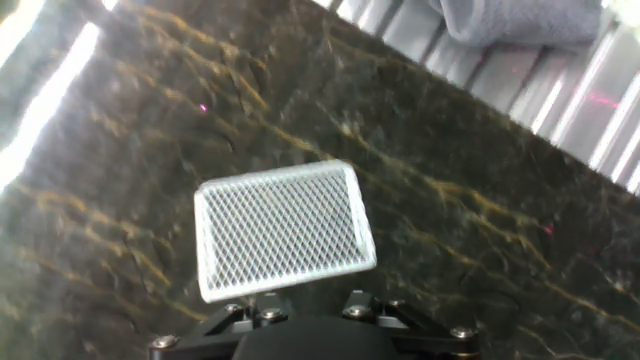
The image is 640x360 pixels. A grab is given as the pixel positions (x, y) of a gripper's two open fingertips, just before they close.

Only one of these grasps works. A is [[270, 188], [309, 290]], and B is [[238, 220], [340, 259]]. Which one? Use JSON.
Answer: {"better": "A", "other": "finger_hits_object"}

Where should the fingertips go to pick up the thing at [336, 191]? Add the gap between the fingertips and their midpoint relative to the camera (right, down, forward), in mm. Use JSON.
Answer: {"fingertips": [[276, 192], [291, 293]], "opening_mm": 70, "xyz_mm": [-27, 46, 310]}

